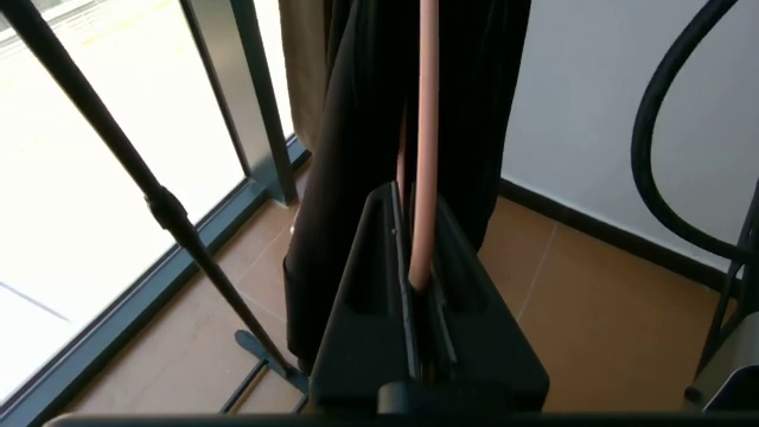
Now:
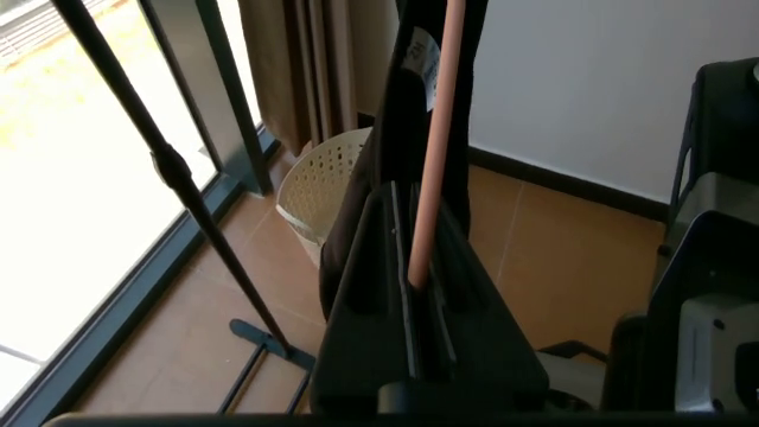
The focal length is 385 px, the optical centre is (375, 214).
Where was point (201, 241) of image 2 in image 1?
[220, 244]
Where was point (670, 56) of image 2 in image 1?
[739, 112]
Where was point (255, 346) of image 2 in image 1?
[257, 361]
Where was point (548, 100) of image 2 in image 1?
[593, 142]
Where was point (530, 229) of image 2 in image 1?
[558, 275]
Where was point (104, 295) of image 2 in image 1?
[123, 287]
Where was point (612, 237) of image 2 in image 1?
[648, 295]
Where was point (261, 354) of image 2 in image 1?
[262, 369]
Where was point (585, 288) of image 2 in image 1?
[609, 348]
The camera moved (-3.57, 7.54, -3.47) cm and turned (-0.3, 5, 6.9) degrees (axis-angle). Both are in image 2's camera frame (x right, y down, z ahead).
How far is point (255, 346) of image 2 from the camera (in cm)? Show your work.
In image 1: (257, 361)
Lens distortion: small
With the camera's turn undone = (257, 361) rotated by (0.3, -5, -6.9) degrees = (239, 378)
Parallax in y = 378 - 346 = 32 px
Pixels from centre = 378 - 214 = 164 px
Depth = (focal length · move down - pixels from centre · move ahead) / parallax = (385 · 7.54 - 164 · (-3.47)) / 32 = (2902.9 - (-569.08)) / 32 = 3471.98 / 32 = 108.5 cm
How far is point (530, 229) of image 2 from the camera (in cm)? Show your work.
In image 1: (558, 275)
Lens distortion: small
With the camera's turn undone = (558, 275) rotated by (0.3, -5, -6.9) degrees = (524, 251)
Parallax in y = 251 - 229 = 22 px
Pixels from centre = 251 - 214 = 37 px
Depth = (focal length · move down - pixels from centre · move ahead) / parallax = (385 · 7.54 - 37 · (-3.47)) / 22 = (2902.9 - (-128.39)) / 22 = 3031.29 / 22 = 137.8 cm
